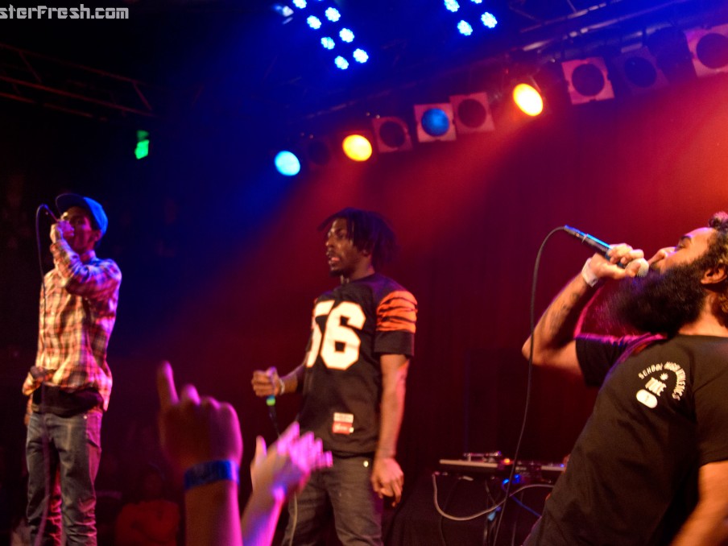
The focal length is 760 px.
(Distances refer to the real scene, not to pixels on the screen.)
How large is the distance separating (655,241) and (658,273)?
436cm

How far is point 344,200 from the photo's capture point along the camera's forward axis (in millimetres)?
8314

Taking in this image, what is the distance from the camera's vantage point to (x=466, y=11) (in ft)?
19.3

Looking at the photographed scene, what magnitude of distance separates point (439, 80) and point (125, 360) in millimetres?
4811

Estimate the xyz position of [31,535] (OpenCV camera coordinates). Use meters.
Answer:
(-1.78, 1.41, 4.06)

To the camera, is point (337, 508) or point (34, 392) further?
point (34, 392)

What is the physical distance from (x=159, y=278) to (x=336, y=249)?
531 cm

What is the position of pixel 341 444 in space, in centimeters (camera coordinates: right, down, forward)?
(-10, 79, 346)

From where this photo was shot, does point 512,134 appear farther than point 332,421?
Yes

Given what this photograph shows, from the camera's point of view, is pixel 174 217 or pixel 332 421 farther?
pixel 174 217

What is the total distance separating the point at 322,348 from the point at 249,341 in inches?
203

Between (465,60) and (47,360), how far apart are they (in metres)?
4.06

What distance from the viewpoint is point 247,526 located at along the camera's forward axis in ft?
4.94

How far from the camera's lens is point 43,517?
13.1 ft

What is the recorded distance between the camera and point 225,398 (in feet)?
28.3

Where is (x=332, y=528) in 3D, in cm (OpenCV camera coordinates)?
(-28, 227, 672)

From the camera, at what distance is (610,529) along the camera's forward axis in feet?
6.57

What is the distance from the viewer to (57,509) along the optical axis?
13.3ft

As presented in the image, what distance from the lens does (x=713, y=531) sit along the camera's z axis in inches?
71.4

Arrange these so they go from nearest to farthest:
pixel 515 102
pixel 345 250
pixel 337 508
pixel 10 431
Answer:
pixel 337 508, pixel 345 250, pixel 515 102, pixel 10 431

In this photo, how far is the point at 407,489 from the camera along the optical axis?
7369 millimetres

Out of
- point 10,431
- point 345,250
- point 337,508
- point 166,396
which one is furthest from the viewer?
point 10,431

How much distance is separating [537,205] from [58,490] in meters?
4.76
